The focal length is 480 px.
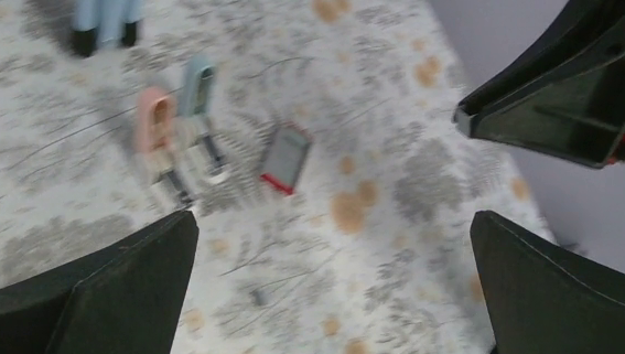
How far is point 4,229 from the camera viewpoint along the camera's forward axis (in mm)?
329

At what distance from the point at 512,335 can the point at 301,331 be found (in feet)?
1.111

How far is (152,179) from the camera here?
39.4 centimetres

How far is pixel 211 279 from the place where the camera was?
0.401 meters

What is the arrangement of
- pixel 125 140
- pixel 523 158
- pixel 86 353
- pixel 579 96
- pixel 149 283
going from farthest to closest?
pixel 523 158, pixel 125 140, pixel 579 96, pixel 149 283, pixel 86 353

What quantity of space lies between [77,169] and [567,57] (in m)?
0.342

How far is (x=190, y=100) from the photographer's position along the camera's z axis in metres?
0.391

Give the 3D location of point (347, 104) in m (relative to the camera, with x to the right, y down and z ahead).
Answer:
(0.043, -0.087, 0.564)

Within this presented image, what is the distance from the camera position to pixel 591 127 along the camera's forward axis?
0.245 metres

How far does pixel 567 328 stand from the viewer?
3.40 inches

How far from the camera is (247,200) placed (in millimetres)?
444

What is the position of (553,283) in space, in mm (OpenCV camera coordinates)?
(48, 21, 91)

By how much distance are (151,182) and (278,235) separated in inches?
4.89

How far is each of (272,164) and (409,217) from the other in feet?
0.631

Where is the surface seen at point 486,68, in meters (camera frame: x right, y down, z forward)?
(0.303, -0.187, 0.796)

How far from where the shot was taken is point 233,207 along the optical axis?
1.420ft

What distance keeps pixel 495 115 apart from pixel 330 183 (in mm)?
288

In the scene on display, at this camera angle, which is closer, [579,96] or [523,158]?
[579,96]

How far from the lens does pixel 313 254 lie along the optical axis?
1.533 feet

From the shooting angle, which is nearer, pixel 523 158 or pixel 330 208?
pixel 330 208

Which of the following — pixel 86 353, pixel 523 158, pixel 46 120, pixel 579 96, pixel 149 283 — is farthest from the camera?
pixel 523 158

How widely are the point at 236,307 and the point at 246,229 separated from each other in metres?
0.068

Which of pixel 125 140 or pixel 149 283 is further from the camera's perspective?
pixel 125 140
